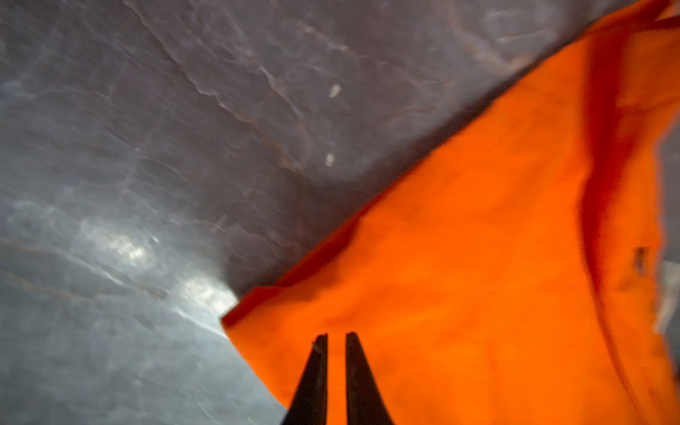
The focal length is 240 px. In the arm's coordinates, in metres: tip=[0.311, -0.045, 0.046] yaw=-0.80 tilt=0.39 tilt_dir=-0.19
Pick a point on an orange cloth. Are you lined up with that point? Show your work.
Orange cloth: at (487, 276)
Where the gripper would land: (312, 292)
Offset right in the image ≈ 0.108 m
Offset up in the image ≈ -0.002 m
Image right, in the arm's axes = (cos(yaw), sin(yaw)) = (cos(-0.80), sin(-0.80)) = (0.697, -0.717)
Image up, in the arm's axes = (-sin(yaw), cos(yaw)) = (0.717, 0.697)
Move = offset right × image right + offset up × image up = 0.108 × (0.697, -0.717) + (-0.002) × (0.717, 0.697) = (0.074, -0.079) m
Goal = tip + move = (0.311, -0.045) + (0.074, -0.079) = (0.385, -0.124) m
Distance to move = √(0.074² + (-0.079)²) = 0.108 m
Lined up (within 0.02 m)? 0.108 ≥ 0.02, so no
